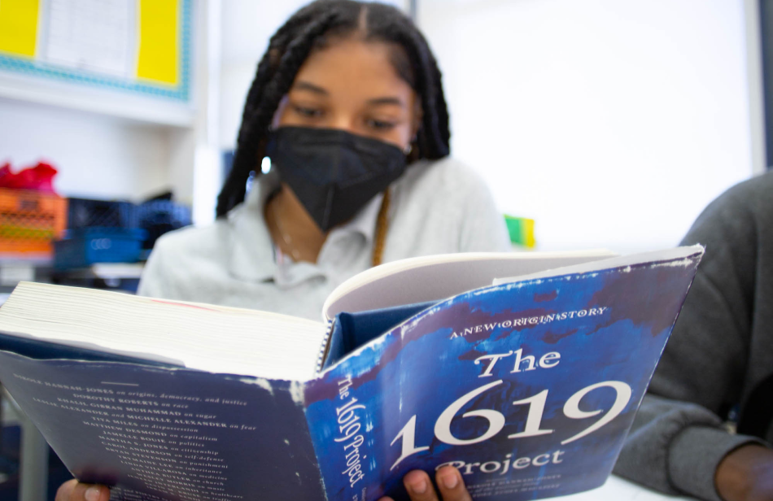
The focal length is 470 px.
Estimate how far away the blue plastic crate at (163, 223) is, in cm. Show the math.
Endpoints: (138, 222), (191, 222)
Actual size: about 23.6 cm
Size in pixels = 191 - 138 = 53 px
Depth = focal length * actual size / size in pixels = 470 * 23.6 / 53 = 209.3 cm
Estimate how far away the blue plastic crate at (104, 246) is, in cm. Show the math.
Endpoints: (54, 247), (145, 237)
Actual size: about 33.4 cm
Size in pixels = sqrt((145 - 54)^2 + (247 - 237)^2) = 92 px
Depth = focal length * actual size / size in pixels = 470 * 33.4 / 92 = 170.6 cm
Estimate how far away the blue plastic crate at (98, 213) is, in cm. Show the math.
Endpoints: (67, 213), (137, 213)
Actual size: about 29.2 cm
Size in pixels = 137 - 67 = 70 px
Depth = focal length * actual size / size in pixels = 470 * 29.2 / 70 = 196.1 cm
